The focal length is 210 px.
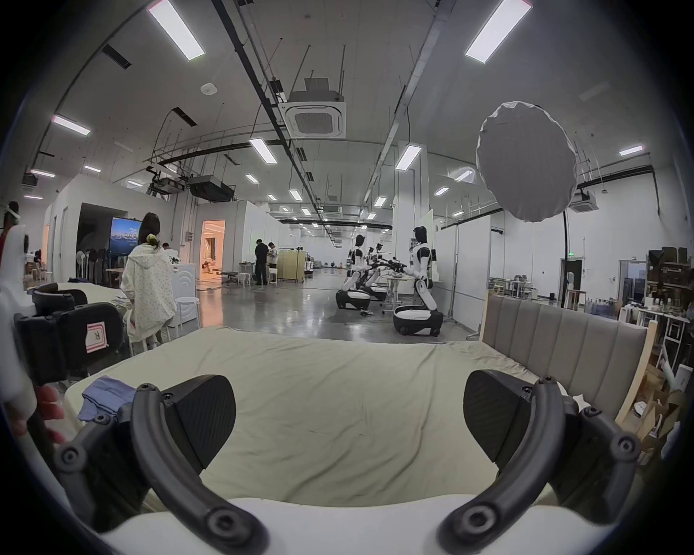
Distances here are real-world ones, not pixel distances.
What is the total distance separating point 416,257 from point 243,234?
638.1 cm

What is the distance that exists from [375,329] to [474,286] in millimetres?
1703

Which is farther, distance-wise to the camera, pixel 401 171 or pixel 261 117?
pixel 401 171

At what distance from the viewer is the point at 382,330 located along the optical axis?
9.977ft

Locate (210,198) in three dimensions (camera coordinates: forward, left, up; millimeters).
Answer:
(6170, 5022, 2925)

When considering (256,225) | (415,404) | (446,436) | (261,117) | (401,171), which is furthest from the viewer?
(256,225)

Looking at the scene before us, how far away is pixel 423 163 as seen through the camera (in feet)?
20.095

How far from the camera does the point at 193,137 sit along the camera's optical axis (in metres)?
4.546

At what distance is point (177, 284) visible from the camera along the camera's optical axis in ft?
6.979

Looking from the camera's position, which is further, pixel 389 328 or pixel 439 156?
pixel 439 156

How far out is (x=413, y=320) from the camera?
8.838ft

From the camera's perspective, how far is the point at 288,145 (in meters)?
4.235

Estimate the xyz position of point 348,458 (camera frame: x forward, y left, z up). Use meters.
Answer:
(0.384, -0.006, -0.451)

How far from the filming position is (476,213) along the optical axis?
896.5cm

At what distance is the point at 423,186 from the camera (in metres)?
6.203

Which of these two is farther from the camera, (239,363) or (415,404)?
(239,363)

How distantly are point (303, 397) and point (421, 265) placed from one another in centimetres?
243.5

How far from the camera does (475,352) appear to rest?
1051 mm

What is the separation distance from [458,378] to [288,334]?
2272mm

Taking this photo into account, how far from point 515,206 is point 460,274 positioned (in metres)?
2.358

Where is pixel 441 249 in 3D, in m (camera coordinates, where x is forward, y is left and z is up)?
(4.030, -1.998, 0.605)

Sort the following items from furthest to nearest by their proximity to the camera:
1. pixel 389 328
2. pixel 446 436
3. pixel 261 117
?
pixel 261 117 → pixel 389 328 → pixel 446 436

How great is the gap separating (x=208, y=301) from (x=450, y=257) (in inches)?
204.84
